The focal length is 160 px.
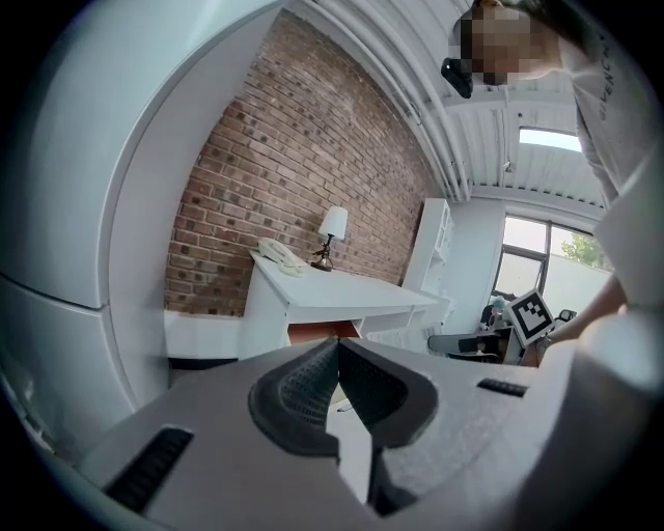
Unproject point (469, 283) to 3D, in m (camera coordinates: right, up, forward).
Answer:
(2.203, -0.329, 2.064)

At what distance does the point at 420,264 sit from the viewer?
5.488ft

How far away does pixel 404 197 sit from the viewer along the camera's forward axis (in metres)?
1.517

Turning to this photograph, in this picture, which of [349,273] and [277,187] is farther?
[349,273]

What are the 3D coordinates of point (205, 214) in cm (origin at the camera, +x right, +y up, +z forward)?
(-57.7, 22.4, 57.8)

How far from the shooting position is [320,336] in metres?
0.565

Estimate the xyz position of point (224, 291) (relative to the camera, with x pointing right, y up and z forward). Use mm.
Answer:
(-561, -148, 709)

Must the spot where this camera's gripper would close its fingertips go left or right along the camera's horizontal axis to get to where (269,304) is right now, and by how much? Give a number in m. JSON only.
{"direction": "left", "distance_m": 0.208}

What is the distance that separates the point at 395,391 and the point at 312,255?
0.960 m

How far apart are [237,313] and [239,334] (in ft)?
0.399

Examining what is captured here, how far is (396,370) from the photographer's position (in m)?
0.064

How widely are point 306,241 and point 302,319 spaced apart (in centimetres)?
63.1

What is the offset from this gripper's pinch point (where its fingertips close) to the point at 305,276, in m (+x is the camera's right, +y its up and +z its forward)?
(-0.111, 0.005, 0.464)

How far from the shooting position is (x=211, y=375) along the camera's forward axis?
5.3 cm

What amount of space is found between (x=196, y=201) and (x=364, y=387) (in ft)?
2.790

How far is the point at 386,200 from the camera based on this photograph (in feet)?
4.402

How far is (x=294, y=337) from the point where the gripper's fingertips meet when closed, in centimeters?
45.2

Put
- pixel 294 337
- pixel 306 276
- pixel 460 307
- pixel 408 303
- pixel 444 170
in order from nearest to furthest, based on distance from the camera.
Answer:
pixel 294 337, pixel 306 276, pixel 408 303, pixel 444 170, pixel 460 307

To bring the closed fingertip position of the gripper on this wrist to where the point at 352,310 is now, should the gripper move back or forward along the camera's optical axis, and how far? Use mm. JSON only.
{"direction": "forward", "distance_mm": 387}

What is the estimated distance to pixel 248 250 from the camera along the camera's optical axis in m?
0.745

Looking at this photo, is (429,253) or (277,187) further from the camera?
(429,253)

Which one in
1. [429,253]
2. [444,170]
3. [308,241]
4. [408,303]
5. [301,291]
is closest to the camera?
[301,291]

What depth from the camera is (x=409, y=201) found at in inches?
63.08

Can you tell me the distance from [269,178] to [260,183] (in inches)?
1.94

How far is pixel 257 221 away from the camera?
739 millimetres

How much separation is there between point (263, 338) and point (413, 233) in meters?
1.938

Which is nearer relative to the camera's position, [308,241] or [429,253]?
[308,241]
